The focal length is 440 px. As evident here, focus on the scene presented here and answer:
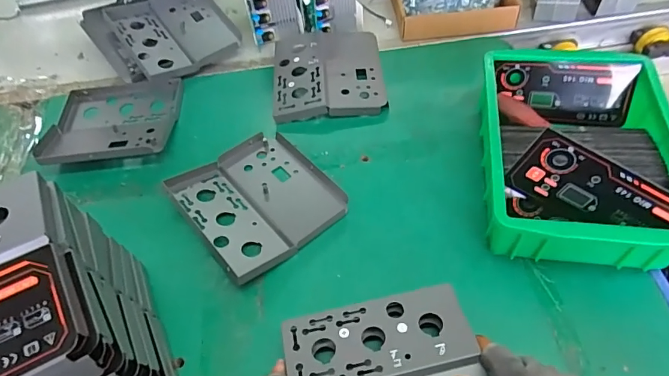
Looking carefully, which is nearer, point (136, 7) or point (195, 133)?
point (195, 133)

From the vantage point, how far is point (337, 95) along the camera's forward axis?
1.850ft

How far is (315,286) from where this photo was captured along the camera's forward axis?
1.428ft

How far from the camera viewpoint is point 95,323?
279 mm

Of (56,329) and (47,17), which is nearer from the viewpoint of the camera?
(56,329)

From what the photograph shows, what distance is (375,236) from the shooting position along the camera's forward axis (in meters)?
0.466

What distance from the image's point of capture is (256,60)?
65.9cm

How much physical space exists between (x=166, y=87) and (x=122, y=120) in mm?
75

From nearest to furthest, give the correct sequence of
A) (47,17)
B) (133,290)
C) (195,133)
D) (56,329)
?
(56,329)
(133,290)
(195,133)
(47,17)

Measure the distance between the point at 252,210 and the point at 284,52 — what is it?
25.5 centimetres

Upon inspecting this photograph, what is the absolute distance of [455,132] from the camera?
53.1cm

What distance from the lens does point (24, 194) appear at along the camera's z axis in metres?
0.301

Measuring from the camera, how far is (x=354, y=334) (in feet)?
1.220

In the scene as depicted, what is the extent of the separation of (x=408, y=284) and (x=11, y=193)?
0.339 metres

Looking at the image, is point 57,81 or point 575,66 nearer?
point 575,66

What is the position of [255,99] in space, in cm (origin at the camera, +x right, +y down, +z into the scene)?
(-11.0, -12.3, 60.9)

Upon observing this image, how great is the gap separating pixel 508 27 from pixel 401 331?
483 millimetres

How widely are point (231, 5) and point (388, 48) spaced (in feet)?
0.954

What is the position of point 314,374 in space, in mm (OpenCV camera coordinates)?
(-16, 149, 352)

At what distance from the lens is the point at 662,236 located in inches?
15.05

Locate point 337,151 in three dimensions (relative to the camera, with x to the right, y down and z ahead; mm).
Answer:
(3, -44, 538)

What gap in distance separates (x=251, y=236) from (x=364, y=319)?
15.6cm

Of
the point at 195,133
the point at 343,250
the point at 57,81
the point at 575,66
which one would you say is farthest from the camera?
the point at 57,81
